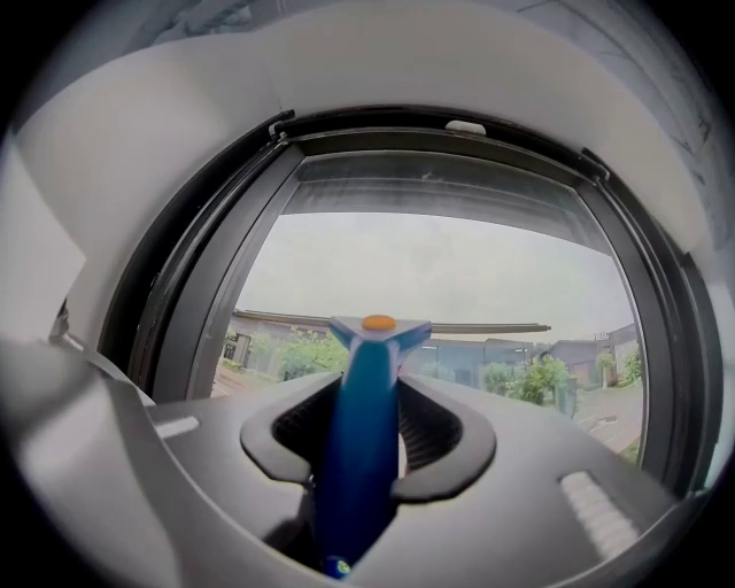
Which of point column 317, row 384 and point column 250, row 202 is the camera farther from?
point column 250, row 202
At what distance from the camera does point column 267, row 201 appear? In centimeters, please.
28.4 cm
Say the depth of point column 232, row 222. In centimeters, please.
21.9 cm
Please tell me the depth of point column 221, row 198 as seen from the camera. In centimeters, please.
19.3 cm
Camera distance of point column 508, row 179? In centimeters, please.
29.4 cm
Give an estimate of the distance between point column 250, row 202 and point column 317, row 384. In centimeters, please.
32.1 cm
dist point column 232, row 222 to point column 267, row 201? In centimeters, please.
9.4 cm
